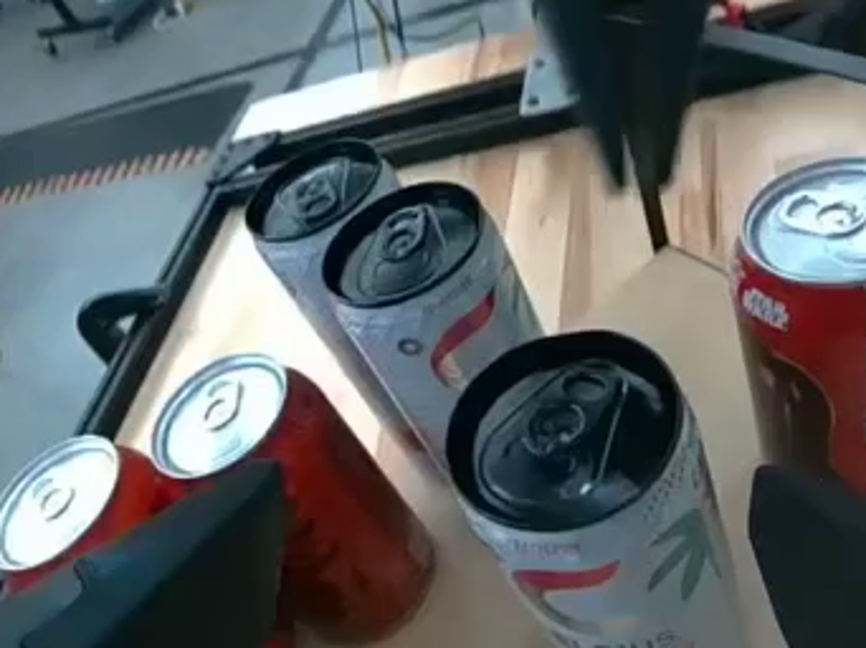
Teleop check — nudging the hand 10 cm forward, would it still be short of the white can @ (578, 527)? No
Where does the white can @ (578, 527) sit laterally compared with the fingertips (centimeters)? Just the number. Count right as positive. +1.7
